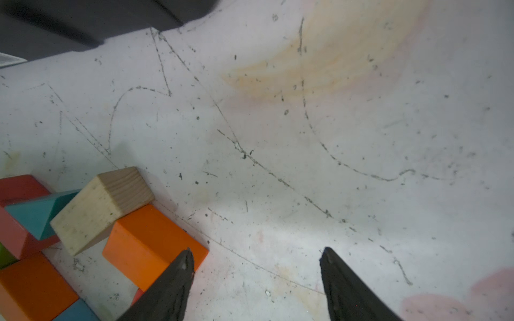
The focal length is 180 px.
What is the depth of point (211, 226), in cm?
13.6
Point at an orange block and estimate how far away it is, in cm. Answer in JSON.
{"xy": [147, 241], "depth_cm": 11.7}
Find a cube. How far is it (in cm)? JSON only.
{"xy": [116, 192], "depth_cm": 11.9}
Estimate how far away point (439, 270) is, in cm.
10.8
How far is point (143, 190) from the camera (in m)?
0.137
